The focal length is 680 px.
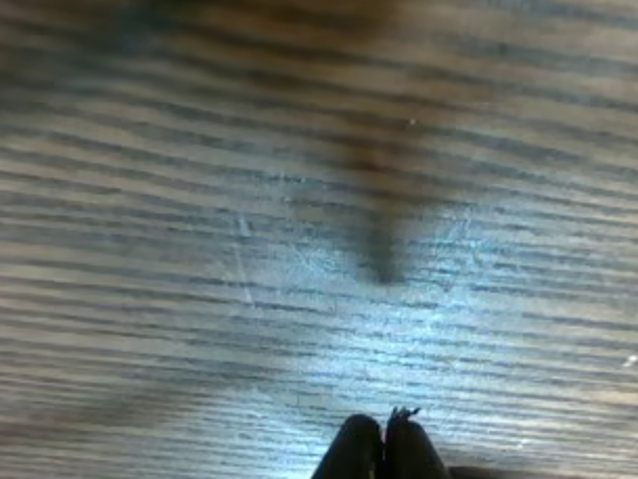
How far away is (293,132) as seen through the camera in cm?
9.4

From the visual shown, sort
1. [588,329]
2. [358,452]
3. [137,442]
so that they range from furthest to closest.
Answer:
[137,442], [588,329], [358,452]

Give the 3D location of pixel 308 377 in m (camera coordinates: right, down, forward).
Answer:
(-0.002, 0.024, 0.123)

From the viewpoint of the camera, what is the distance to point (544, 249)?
0.102 meters

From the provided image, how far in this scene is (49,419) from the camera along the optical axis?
0.440ft

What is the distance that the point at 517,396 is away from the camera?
12.2 centimetres

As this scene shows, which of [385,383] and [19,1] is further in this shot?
[385,383]

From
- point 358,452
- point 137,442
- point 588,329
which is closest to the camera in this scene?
point 358,452

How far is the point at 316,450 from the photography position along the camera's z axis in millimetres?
135

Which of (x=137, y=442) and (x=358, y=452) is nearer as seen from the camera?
(x=358, y=452)

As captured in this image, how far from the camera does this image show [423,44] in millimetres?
85

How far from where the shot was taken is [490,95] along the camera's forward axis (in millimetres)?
88

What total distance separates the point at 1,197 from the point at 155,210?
22mm

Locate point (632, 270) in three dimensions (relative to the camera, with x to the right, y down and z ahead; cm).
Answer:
(5.0, 0.5, 10.3)

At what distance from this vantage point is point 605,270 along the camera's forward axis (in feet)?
0.341

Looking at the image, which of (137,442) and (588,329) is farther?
(137,442)

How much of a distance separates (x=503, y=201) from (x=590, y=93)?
0.79 inches

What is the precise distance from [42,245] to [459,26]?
7.1 centimetres

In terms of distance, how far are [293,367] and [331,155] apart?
4.3 centimetres

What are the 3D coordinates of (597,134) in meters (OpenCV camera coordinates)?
(0.038, -0.014, 0.090)

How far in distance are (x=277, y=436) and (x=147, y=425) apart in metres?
0.024

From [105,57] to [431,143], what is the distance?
0.044 metres

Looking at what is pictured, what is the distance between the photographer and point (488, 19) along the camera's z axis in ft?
0.269
